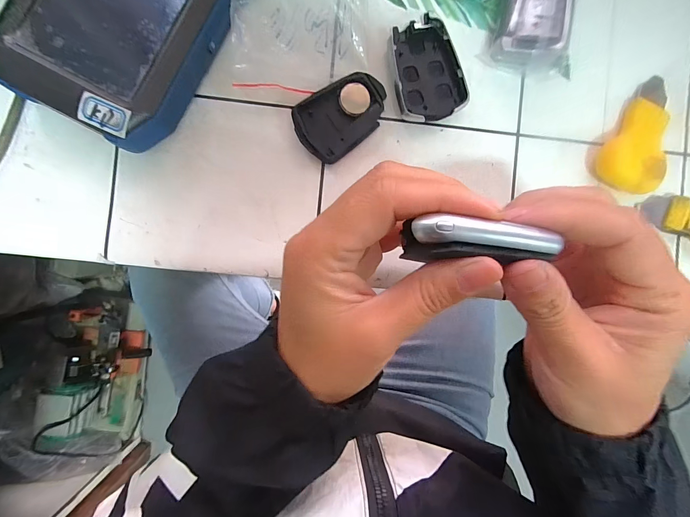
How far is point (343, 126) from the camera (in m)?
0.18
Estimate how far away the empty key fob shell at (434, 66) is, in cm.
18.9
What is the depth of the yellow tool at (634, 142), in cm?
19.2
